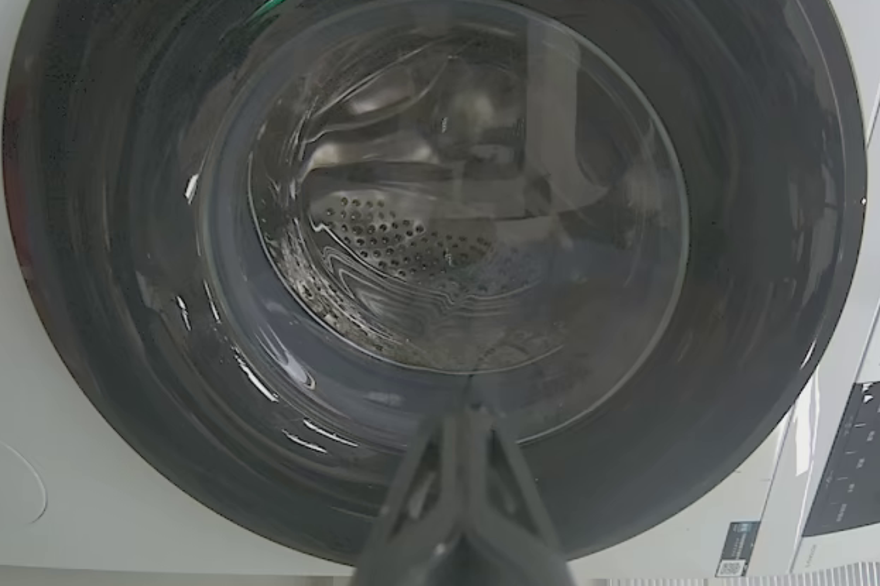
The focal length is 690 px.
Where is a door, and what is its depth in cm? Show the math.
Location: (158, 246)
Opposite edges: (10, 228), (860, 228)
Apparent size = 860 - 10 = 850 px
Actual size ≈ 49.4 cm
Depth = focal length · actual size / apparent size = 690 · 49.4 / 850 = 40.1 cm
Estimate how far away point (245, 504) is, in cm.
50.6
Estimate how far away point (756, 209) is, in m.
0.40
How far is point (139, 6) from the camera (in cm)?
34.0
